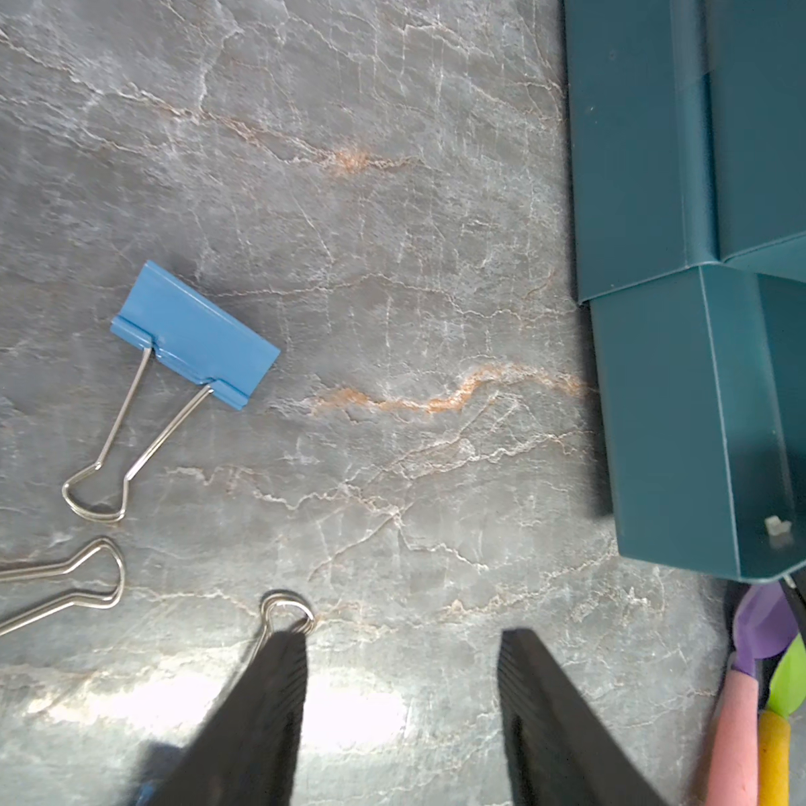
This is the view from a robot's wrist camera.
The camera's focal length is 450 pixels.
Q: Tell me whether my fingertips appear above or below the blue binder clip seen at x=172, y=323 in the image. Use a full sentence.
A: The fingertips appear below the blue binder clip seen at x=172, y=323 in the image.
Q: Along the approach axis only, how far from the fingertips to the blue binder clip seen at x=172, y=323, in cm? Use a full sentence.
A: Looking down the gripper's axis, the fingertips are behind the blue binder clip seen at x=172, y=323 by 8.9 cm.
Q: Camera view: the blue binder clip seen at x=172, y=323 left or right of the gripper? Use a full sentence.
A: The side of the gripper that the blue binder clip seen at x=172, y=323 is on is the left.
